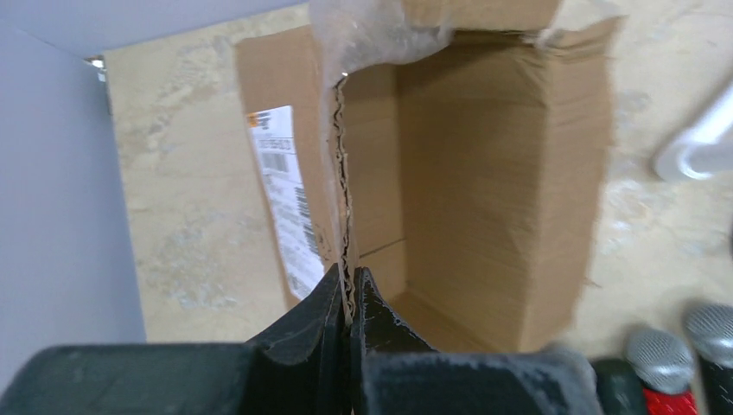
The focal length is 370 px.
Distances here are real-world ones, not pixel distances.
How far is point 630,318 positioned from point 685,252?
3.45 inches

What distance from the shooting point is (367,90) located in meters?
0.276

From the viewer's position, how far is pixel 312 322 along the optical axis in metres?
0.086

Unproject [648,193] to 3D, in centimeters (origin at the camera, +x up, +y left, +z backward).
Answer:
(1.6, -28.8, -38.3)

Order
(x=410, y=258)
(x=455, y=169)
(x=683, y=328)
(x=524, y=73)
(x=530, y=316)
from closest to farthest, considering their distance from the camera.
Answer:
(x=524, y=73)
(x=530, y=316)
(x=455, y=169)
(x=410, y=258)
(x=683, y=328)

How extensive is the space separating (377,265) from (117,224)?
1.171 ft

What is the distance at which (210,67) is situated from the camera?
43.6 cm

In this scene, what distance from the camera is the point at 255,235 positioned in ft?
1.407

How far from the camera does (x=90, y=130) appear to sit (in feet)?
1.486

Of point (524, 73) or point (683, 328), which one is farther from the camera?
point (683, 328)

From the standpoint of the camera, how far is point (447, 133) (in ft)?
0.859

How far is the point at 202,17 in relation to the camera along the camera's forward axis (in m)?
0.421

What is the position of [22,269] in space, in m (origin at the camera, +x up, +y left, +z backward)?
(-0.058, 0.334, -0.354)

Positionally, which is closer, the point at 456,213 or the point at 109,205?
the point at 456,213

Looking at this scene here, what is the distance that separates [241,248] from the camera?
43.1 cm

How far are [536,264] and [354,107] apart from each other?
16.6cm

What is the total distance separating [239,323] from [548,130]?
38.1 centimetres
